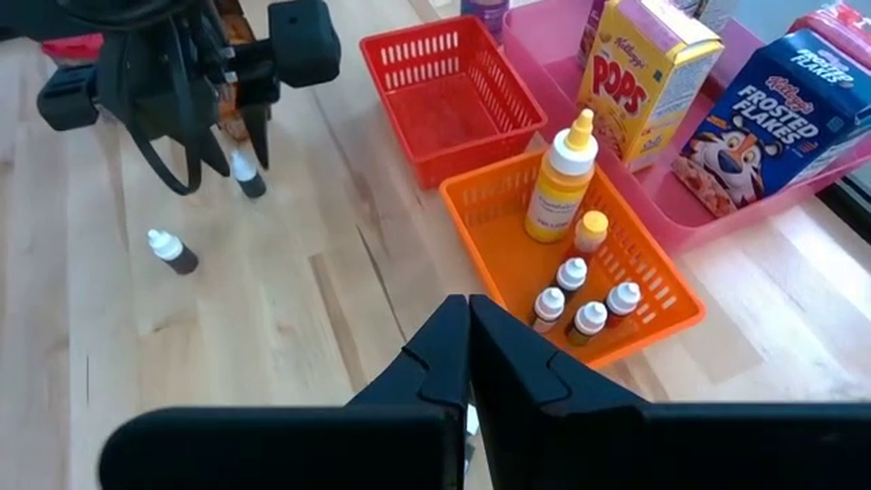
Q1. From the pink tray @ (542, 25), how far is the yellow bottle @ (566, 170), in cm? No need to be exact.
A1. 22 centimeters

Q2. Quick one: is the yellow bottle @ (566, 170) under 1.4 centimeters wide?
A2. No

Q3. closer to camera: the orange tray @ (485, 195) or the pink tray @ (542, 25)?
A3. The orange tray

